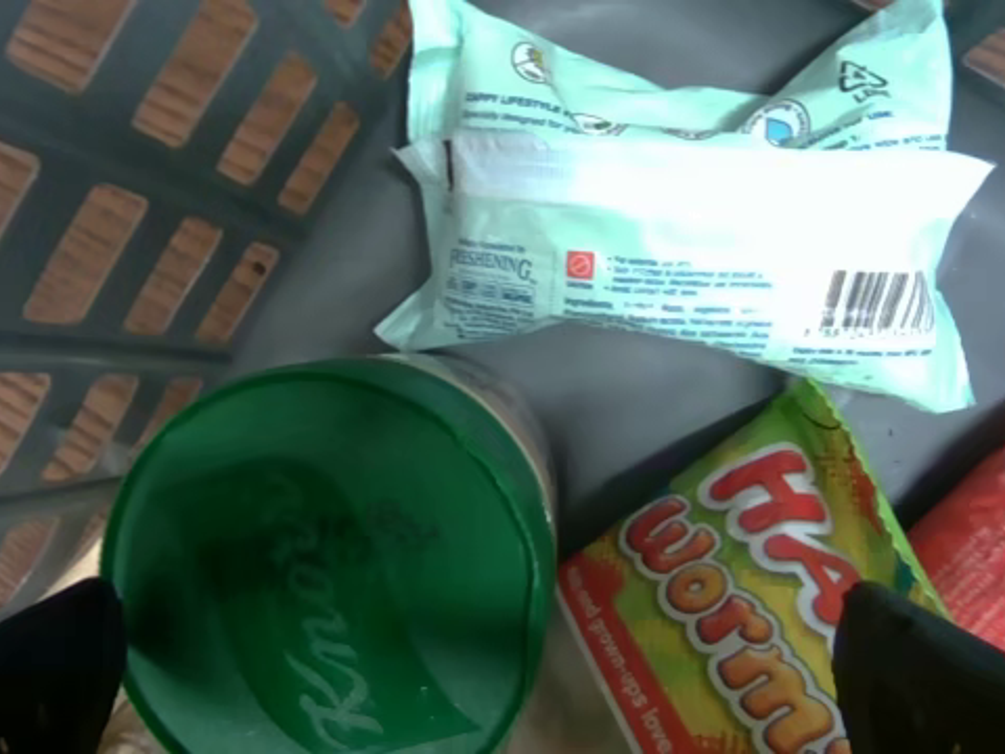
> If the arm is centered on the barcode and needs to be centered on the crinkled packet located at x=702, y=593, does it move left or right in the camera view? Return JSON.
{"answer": "left"}
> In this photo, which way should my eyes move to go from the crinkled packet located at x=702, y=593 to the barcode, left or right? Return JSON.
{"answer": "right"}
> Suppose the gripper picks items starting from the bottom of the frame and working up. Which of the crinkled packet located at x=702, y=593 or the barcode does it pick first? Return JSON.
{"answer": "the crinkled packet"}
